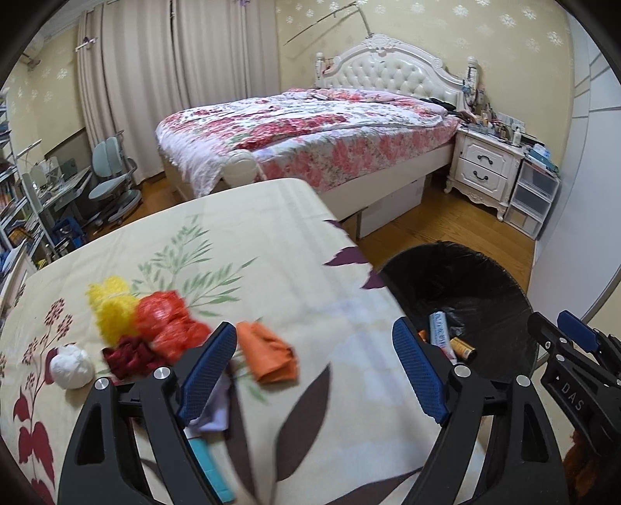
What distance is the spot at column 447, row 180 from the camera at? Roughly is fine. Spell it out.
sixty-two inches
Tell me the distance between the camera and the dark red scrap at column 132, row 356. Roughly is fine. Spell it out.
six inches
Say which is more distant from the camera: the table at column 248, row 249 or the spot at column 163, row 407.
the table at column 248, row 249
